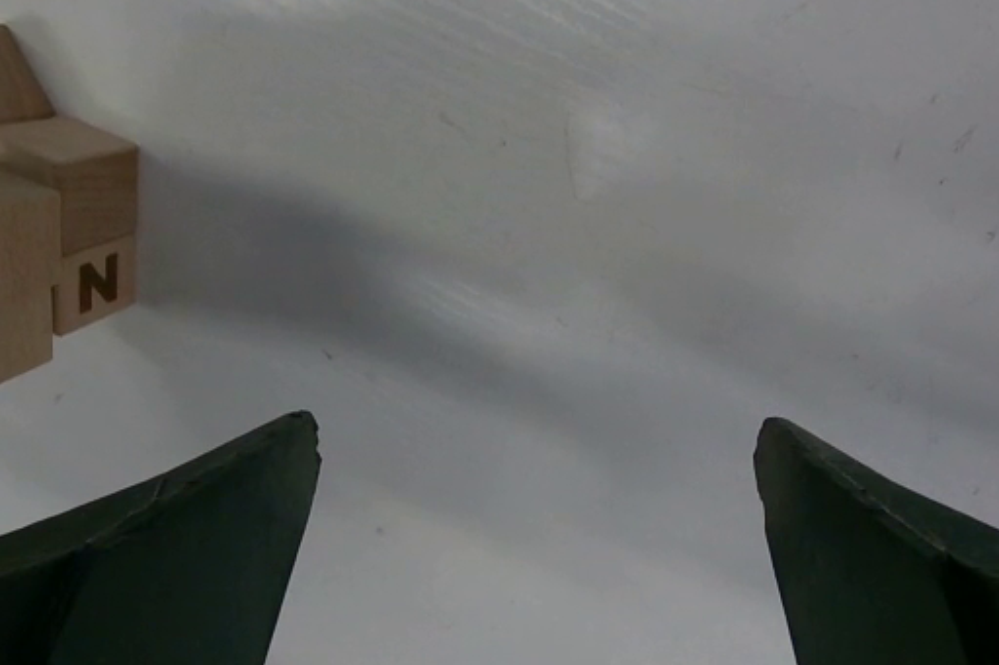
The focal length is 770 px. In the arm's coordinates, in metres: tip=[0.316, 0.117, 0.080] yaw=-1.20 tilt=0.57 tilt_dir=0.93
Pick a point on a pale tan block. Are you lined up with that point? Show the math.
Pale tan block: pixel (98, 287)
Going straight down, the gripper lands at: (627, 310)
Error right in the image ≈ -0.174 m
Error up in the image ≈ -0.006 m (measured parallel to the ground, though from here the point appears above the landing spot)
Image right, in the arm's axes = (cos(yaw), sin(yaw)) = (cos(-1.20), sin(-1.20)) = (0.362, -0.932)
Image up, in the arm's axes = (-sin(yaw), cos(yaw)) = (0.932, 0.362)
Move = error right · image right + error up · image up = -0.174 · (0.362, -0.932) + (-0.006) · (0.932, 0.362) = (-0.069, 0.160) m
Goal = tip + move = (0.316, 0.117) + (-0.069, 0.160) = (0.247, 0.277) m
Distance to move = √((-0.069)² + 0.160²) = 0.174 m
Lined up (within 0.02 m)? 0.174 ≥ 0.02, so no
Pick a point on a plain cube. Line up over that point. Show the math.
Plain cube: pixel (63, 155)
Going straight down, the gripper lands at: (627, 310)
Error right in the image ≈ -0.160 m
Error up in the image ≈ 0.040 m
Image right, in the arm's axes = (cos(yaw), sin(yaw)) = (cos(-1.20), sin(-1.20)) = (0.362, -0.932)
Image up, in the arm's axes = (-sin(yaw), cos(yaw)) = (0.932, 0.362)
Move = error right · image right + error up · image up = -0.160 · (0.362, -0.932) + 0.040 · (0.932, 0.362) = (-0.021, 0.164) m
Goal = tip + move = (0.316, 0.117) + (-0.021, 0.164) = (0.295, 0.281) m
Distance to move = √((-0.021)² + 0.164²) = 0.165 m
Lined up before moving (within 0.02 m)? 0.165 ≥ 0.02, so no
